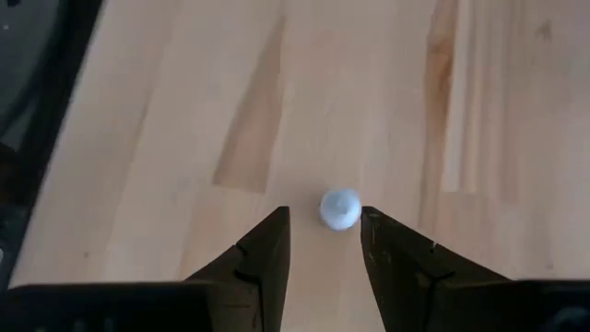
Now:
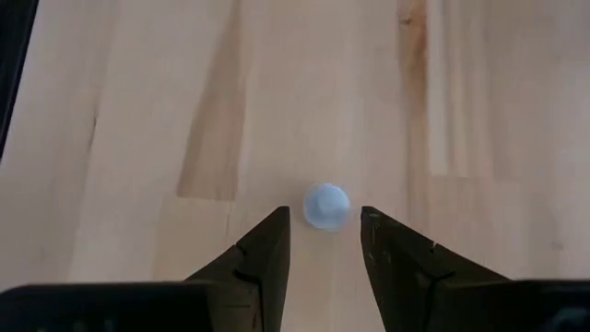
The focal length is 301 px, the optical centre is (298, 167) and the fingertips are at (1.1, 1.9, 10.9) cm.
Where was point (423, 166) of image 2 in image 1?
[437, 182]
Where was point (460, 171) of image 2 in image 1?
[471, 191]
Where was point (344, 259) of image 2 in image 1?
[353, 259]
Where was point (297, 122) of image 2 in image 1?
[326, 128]
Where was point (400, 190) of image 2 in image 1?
[414, 202]
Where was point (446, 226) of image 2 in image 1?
[453, 239]
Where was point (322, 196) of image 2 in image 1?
[340, 198]
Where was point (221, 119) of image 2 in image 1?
[259, 119]
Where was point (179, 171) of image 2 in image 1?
[216, 164]
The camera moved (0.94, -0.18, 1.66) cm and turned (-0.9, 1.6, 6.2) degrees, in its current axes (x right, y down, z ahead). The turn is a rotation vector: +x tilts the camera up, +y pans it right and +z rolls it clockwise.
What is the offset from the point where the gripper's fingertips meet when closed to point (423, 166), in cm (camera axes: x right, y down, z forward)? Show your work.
In image 1: (437, 182)
Lens distortion: small
With the camera's turn undone = (437, 182) rotated by (0.9, -1.6, -6.2) degrees = (427, 163)
Parallax in x = 427 − 423 = 4 px, too small to triangulate
Depth ≈ 14.6 cm
Right of the camera = (x − centre x) × depth ÷ focal length = (423 − 298) × 14.6 ÷ 301 = 6.1 cm
Down from the camera = (y − centre y) × depth ÷ focal length = (166 − 167) × 14.6 ÷ 301 = 0.0 cm
Offset = (right, down, depth) − fingertips = (6.1, 0.0, 14.6) − (1.1, 1.9, 10.9) = (5.0, -1.9, 3.7) cm
Is that point where the fingertips would close? no
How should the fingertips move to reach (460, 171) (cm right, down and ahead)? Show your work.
In image 1: (471, 191)
Lens distortion: small
With the camera's turn undone = (471, 191) rotated by (0.9, -1.6, -6.2) degrees = (461, 168)
Parallax in y = 168 − 171 = -3 px, too small to triangulate
Depth ≈ 14.5 cm
Right of the camera = (x − centre x) × depth ÷ focal length = (460 − 298) × 14.5 ÷ 301 = 7.8 cm
Down from the camera = (y − centre y) × depth ÷ focal length = (171 − 167) × 14.5 ÷ 301 = 0.2 cm
Offset = (right, down, depth) − fingertips = (7.8, 0.2, 14.5) − (1.1, 1.9, 10.9) = (6.7, -1.7, 3.6) cm
Is that point where the fingertips would close? no
